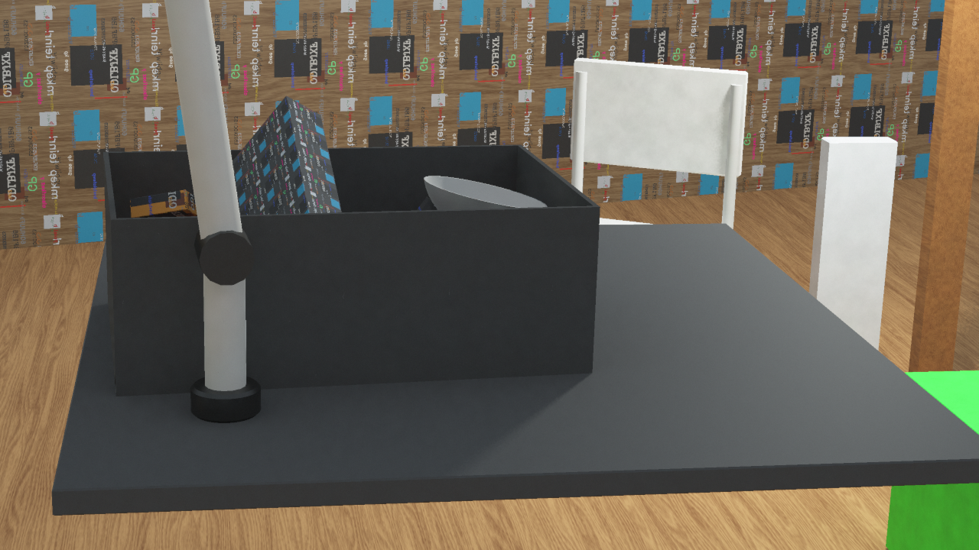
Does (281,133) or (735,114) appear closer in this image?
(281,133)

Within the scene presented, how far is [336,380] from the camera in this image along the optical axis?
215.6cm

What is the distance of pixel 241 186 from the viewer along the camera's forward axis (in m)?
2.29

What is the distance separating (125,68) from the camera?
560.0cm

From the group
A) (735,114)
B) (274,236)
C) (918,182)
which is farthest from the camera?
(918,182)

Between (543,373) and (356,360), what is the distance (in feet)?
0.80

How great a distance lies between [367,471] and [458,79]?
4.31m

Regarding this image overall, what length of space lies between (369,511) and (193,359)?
158.5 centimetres

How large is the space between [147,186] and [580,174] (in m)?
1.94

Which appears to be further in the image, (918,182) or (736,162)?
(918,182)

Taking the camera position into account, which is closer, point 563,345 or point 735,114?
point 563,345

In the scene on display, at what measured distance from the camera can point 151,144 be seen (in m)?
5.70

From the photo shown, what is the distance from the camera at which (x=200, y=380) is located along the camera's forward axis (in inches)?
81.00

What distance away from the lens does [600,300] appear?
255.8 centimetres

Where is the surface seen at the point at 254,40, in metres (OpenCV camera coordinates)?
(-0.780, -0.778, 5.756)

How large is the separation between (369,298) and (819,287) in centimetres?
240.1

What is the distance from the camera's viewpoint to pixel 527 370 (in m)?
2.21

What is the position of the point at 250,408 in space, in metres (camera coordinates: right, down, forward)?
(-0.279, 0.156, 2.026)

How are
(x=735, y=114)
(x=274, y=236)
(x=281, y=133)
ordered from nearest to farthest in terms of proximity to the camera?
1. (x=274, y=236)
2. (x=281, y=133)
3. (x=735, y=114)

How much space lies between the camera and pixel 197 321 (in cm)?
209.4

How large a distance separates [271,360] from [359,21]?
388.9 cm

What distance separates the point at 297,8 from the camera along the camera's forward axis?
18.992 feet

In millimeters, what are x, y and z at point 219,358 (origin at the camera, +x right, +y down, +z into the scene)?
(-313, 97, 2012)
